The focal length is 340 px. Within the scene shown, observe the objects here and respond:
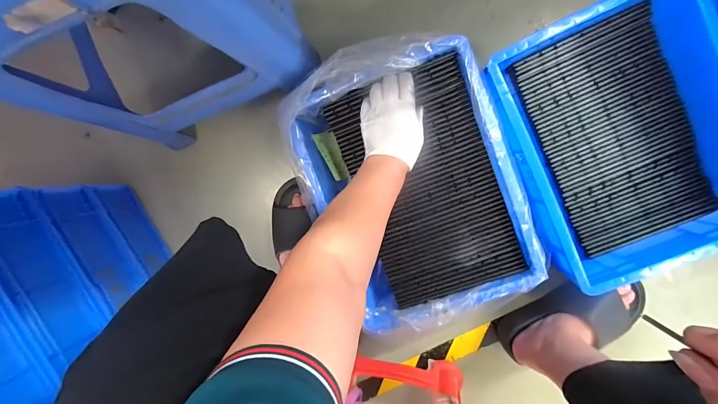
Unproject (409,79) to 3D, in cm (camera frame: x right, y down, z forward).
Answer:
(7.5, -18.3, 51.4)

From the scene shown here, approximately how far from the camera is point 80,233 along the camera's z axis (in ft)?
1.862

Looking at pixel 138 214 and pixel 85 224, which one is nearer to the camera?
pixel 85 224

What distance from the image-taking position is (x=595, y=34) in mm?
566

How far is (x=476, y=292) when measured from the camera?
1.849 feet

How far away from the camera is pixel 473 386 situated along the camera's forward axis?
72.3 centimetres

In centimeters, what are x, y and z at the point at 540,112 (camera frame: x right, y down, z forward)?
(31.3, -15.4, 59.6)

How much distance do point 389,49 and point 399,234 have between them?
29.9cm

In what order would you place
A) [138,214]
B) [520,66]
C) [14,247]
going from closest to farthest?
[14,247] < [520,66] < [138,214]

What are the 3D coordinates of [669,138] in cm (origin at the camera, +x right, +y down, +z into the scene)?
(53.6, -10.9, 59.6)

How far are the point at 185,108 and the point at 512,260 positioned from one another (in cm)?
58.4

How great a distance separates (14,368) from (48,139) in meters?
0.704

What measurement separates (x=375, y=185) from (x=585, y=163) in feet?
1.384

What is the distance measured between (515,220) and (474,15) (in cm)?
36.2

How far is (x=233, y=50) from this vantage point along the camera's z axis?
448 millimetres

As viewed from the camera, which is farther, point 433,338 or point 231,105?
point 433,338

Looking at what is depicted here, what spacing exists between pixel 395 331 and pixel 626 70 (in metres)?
0.579

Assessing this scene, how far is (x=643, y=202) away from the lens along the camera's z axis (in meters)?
0.605

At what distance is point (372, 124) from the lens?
49.6 cm

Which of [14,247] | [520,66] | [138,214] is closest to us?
[14,247]

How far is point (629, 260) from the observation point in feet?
1.861

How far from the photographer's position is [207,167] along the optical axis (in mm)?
714

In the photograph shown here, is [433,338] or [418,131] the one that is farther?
[433,338]
